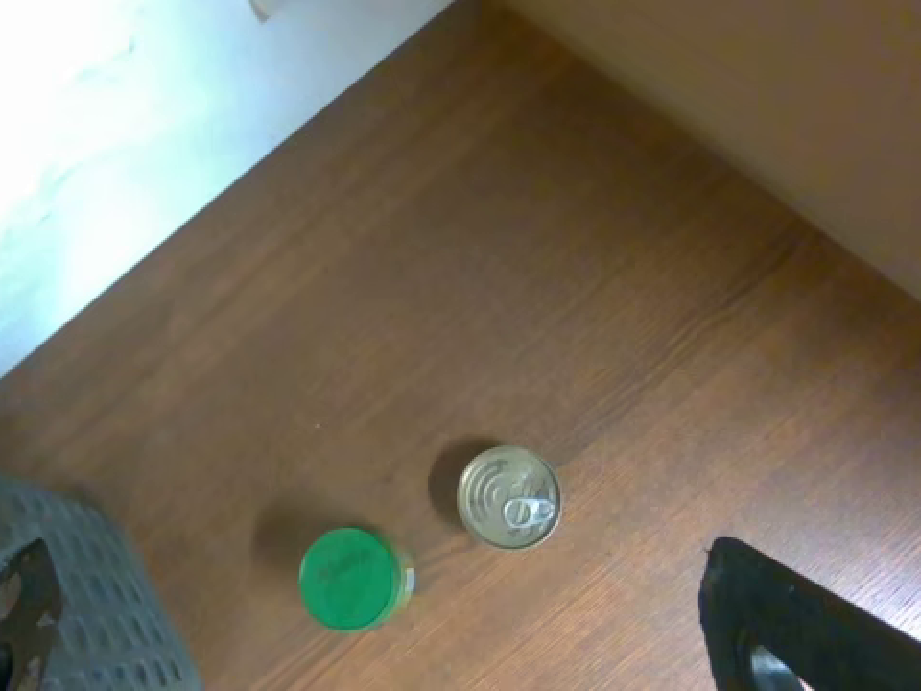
- Looking at the tin can at pixel (507, 482), how wide is it? Answer in m. Leave out the unit.
= 0.075
- Between the tin can at pixel (507, 482) and the green-lidded jar at pixel (357, 572), how far is it? Answer in m. Leave out the unit.
= 0.128
